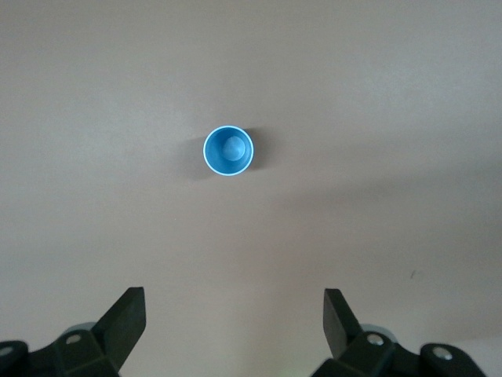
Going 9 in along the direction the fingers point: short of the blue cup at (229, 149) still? Yes.
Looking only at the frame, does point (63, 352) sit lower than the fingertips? Yes.
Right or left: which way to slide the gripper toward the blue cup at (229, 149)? Left.
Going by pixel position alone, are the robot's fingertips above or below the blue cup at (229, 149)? Below.
